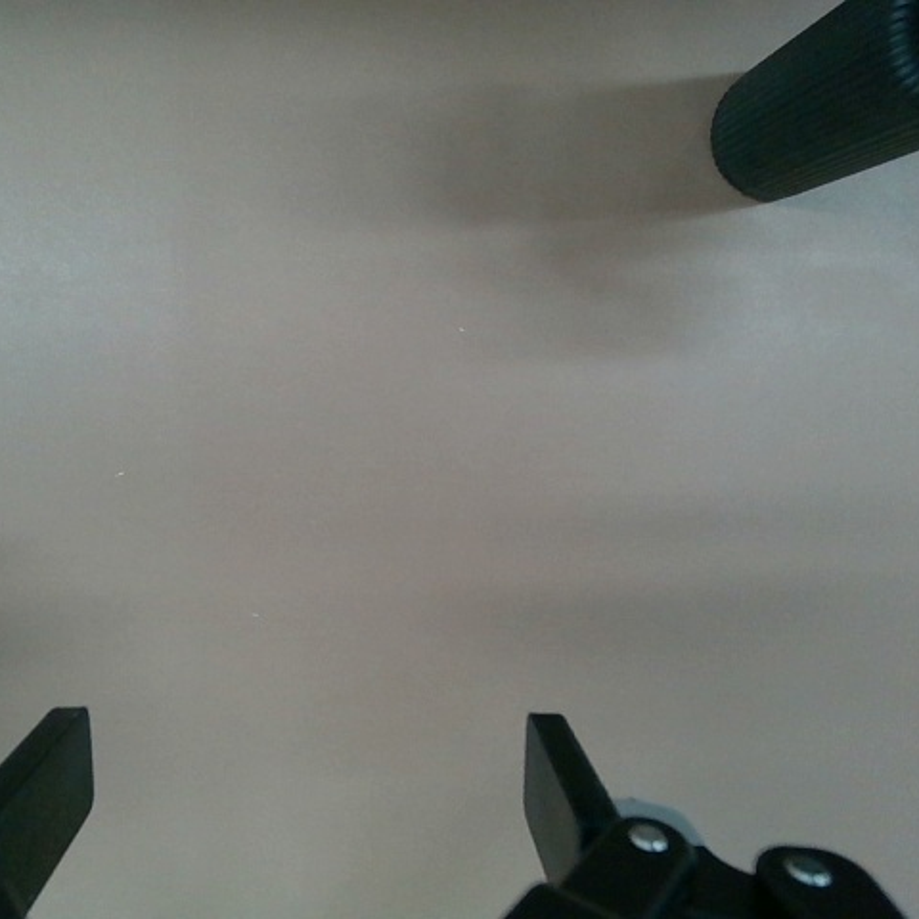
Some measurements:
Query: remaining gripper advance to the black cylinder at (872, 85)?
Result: 246 mm in the pointing direction.
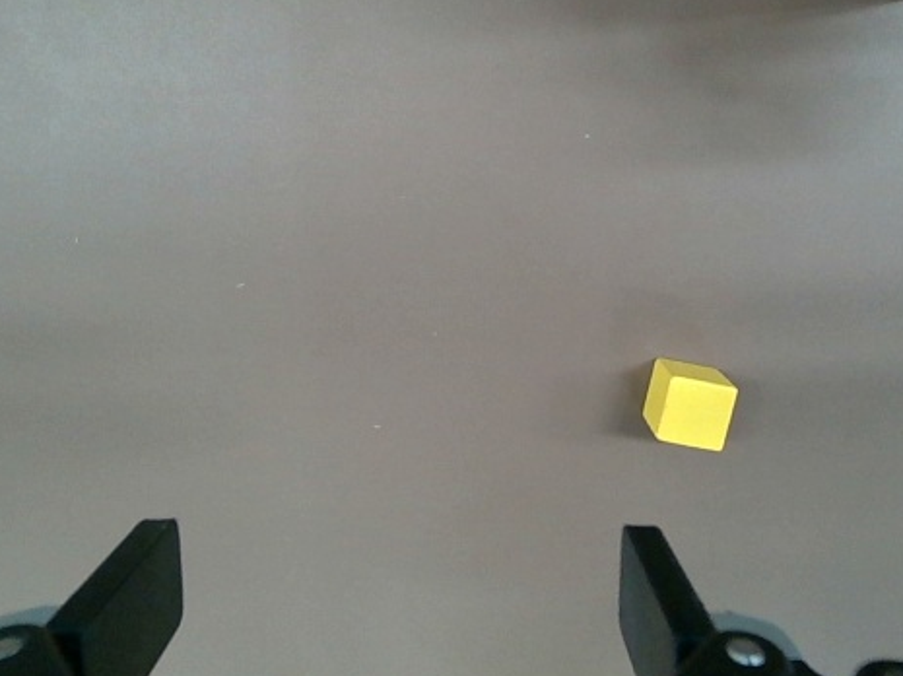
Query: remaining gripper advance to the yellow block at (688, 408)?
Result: 359 mm in the pointing direction.
